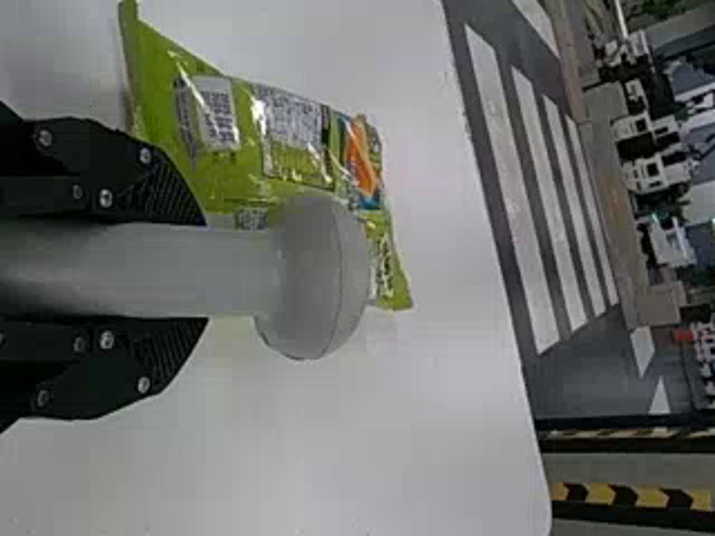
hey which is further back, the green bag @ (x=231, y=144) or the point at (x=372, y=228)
The point at (x=372, y=228).
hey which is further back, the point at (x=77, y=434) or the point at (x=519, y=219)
The point at (x=519, y=219).
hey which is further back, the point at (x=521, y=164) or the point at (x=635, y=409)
The point at (x=635, y=409).
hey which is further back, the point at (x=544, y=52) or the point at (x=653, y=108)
The point at (x=653, y=108).
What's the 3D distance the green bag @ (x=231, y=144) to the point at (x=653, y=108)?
~10.33m.
